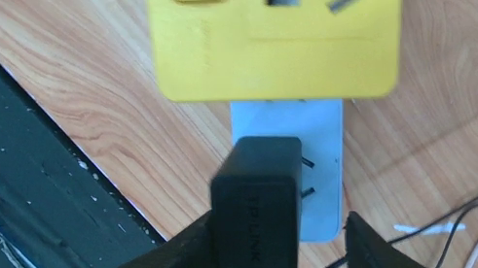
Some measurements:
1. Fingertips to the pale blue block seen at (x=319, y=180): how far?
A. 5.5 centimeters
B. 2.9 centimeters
B
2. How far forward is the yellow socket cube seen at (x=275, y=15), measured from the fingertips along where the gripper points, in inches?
0.3 inches
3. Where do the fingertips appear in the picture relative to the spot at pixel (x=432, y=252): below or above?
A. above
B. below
A
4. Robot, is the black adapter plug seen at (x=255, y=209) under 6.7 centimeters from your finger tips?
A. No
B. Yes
B
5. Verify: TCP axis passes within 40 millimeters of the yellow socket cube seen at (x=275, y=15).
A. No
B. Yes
A
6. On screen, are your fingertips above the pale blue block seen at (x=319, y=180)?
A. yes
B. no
B
